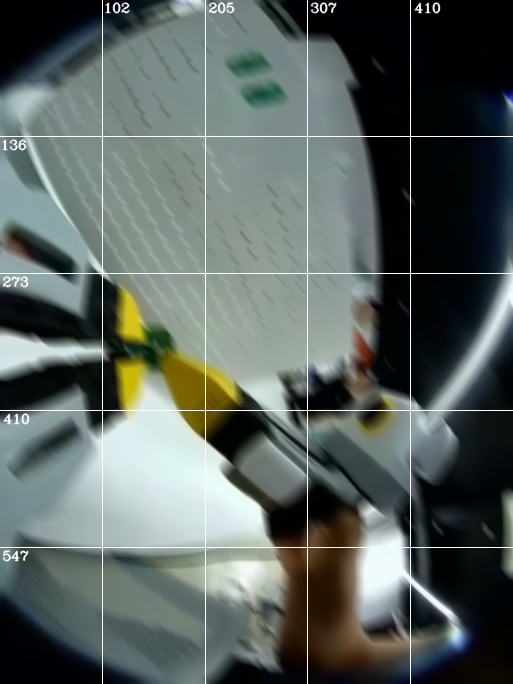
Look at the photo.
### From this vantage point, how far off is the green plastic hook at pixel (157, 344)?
120 millimeters

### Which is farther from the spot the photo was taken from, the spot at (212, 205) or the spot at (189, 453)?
The spot at (189, 453)

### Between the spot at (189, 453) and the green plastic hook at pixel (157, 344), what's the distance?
368 millimeters

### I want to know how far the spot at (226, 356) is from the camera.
447 millimeters

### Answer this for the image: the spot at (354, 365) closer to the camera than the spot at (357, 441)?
No

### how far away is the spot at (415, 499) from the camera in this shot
2718 millimeters

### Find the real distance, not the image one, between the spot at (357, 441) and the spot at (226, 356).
348 millimeters

